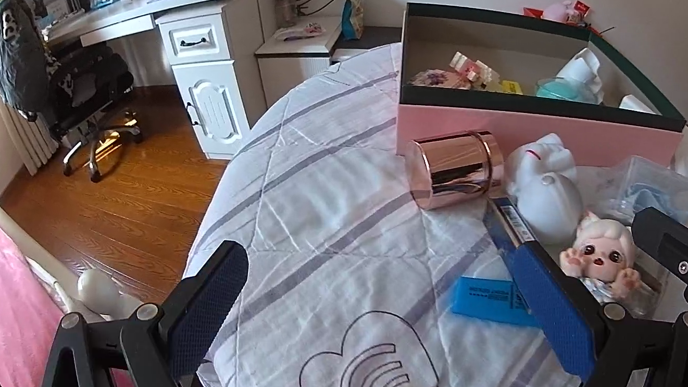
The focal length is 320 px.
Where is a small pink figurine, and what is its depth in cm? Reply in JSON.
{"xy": [600, 258], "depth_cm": 12.6}
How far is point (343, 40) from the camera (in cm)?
123.3
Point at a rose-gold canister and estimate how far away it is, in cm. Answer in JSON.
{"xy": [450, 168], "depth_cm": 18.2}
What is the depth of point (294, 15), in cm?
127.7
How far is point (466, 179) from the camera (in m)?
0.186
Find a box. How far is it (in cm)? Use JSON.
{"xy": [528, 51], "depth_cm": 40.0}
